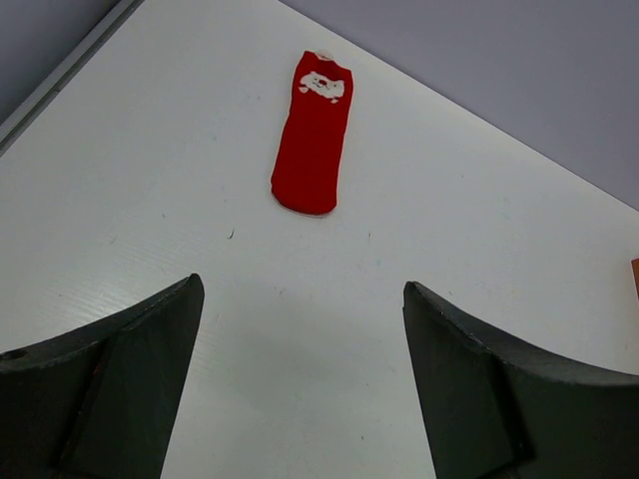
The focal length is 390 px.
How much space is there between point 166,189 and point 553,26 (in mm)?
542

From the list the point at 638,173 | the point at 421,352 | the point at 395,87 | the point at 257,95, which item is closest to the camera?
the point at 421,352

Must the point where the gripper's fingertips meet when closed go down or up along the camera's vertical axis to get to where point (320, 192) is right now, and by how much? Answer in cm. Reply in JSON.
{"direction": "up", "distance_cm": 7.7}

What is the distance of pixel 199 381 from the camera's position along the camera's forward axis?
1.135 ft

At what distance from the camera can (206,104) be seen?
1.513 ft

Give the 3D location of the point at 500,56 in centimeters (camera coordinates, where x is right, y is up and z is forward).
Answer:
(27.0, 27.4, 57.1)

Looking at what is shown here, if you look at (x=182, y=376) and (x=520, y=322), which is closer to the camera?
(x=182, y=376)

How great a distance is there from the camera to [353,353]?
0.41 meters

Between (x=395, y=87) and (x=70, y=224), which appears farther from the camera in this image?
(x=395, y=87)

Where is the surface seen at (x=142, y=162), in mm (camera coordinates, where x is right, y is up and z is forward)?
(-183, 83, 404)

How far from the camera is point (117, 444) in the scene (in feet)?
0.29

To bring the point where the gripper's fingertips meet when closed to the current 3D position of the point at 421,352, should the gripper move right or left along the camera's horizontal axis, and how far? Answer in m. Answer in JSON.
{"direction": "right", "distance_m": 0.039}

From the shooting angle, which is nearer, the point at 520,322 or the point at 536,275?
the point at 520,322

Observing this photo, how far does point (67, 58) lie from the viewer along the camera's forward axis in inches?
16.91

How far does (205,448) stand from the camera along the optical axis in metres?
0.33

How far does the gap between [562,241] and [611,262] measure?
10.6 centimetres

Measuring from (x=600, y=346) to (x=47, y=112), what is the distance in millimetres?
747

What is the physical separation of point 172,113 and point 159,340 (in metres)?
0.39

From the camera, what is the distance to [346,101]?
21.11 inches

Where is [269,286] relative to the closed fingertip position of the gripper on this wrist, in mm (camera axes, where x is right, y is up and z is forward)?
(-45, -29, 254)

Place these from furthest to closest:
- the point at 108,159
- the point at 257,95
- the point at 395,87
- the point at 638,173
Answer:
the point at 638,173
the point at 395,87
the point at 257,95
the point at 108,159

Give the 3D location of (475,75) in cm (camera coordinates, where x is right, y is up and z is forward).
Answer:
(24.7, 26.1, 60.7)

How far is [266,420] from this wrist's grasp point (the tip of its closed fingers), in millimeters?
254

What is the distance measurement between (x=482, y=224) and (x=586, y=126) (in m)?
0.27

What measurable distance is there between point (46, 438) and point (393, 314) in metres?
0.41

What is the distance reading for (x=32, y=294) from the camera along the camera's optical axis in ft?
1.06

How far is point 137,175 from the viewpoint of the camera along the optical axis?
39.7cm
